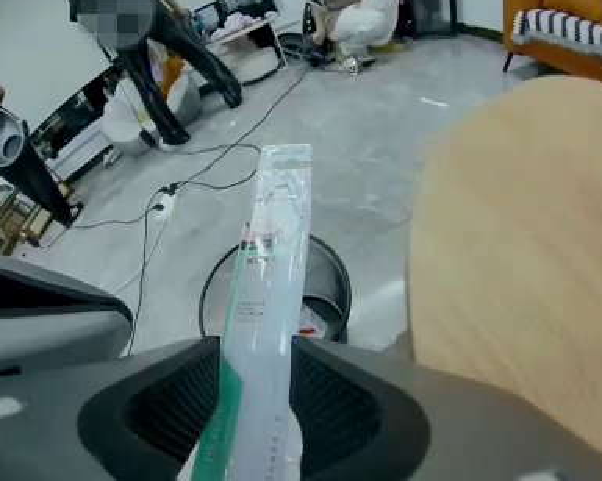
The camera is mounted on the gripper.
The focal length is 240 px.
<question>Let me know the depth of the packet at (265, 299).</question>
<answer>11.8 cm</answer>
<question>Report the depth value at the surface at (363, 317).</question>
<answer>54.6 cm</answer>
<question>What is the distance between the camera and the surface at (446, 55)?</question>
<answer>121.7 cm</answer>
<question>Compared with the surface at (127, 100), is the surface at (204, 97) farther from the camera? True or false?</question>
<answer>True</answer>
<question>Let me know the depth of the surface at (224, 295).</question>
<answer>39.8 cm</answer>
